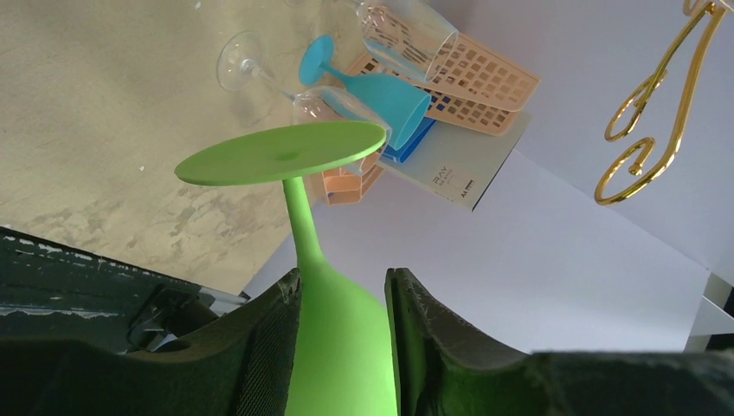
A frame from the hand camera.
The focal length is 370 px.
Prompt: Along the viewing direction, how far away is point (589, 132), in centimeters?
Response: 83 cm

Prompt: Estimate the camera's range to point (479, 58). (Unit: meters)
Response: 0.64 m

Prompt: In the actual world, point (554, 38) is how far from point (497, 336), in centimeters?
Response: 65 cm

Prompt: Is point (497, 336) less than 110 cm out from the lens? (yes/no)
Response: yes

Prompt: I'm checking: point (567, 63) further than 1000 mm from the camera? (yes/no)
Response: no

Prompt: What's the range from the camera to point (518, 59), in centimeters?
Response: 79 cm

